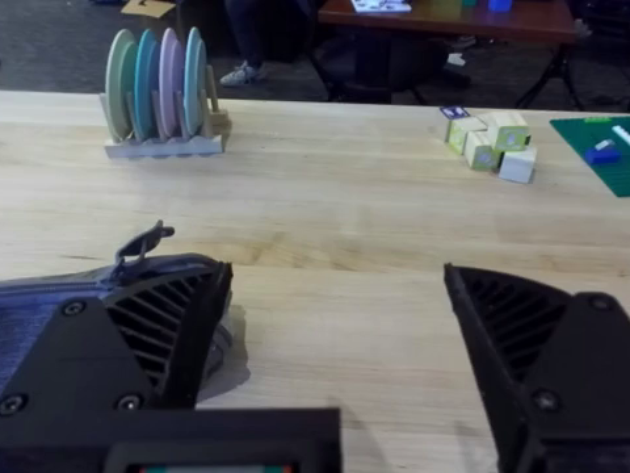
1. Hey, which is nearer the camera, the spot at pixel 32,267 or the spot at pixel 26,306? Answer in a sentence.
The spot at pixel 26,306 is closer to the camera.
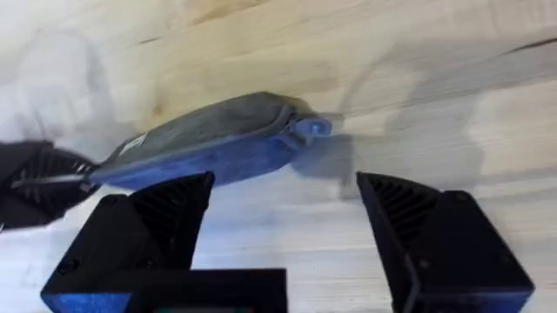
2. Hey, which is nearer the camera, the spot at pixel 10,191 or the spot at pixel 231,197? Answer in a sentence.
The spot at pixel 10,191 is closer to the camera.
